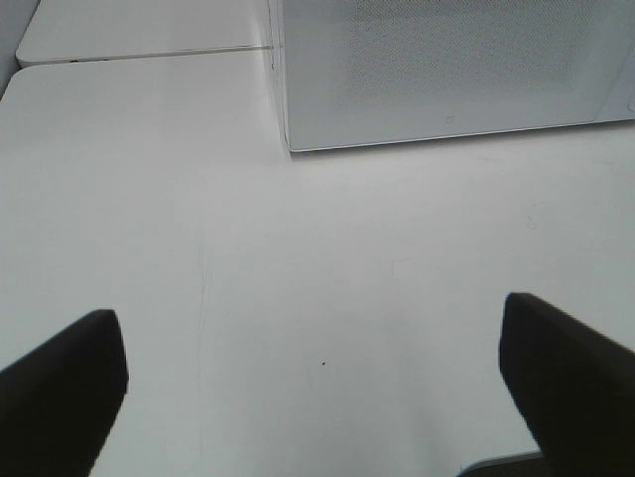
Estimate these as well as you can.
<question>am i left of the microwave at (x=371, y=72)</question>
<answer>Yep</answer>
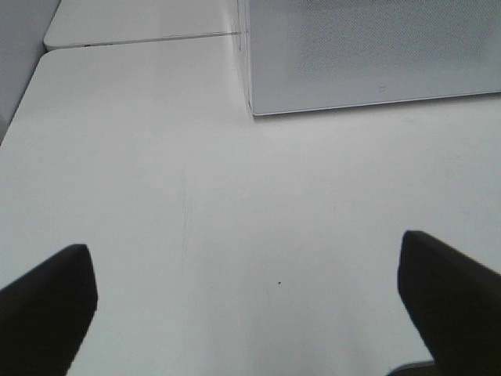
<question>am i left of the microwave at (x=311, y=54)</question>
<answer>Yep</answer>
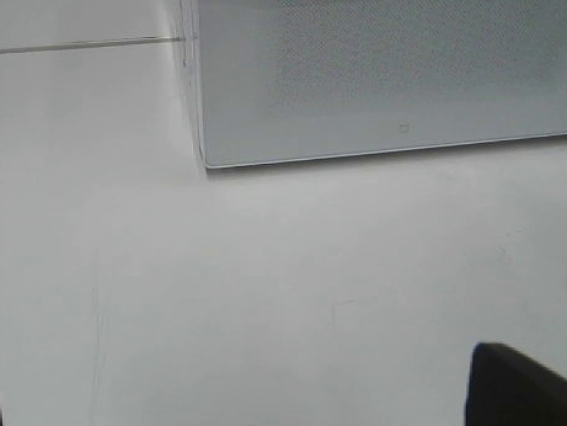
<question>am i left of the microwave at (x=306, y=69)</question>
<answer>Yep</answer>
